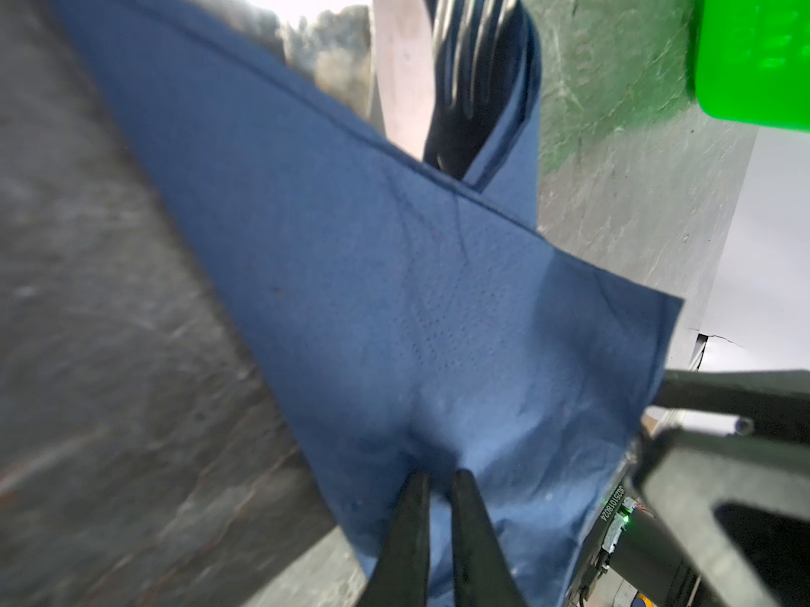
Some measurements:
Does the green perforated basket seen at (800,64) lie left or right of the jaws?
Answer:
Right.
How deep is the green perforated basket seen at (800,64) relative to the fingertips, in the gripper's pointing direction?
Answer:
0.093 m.
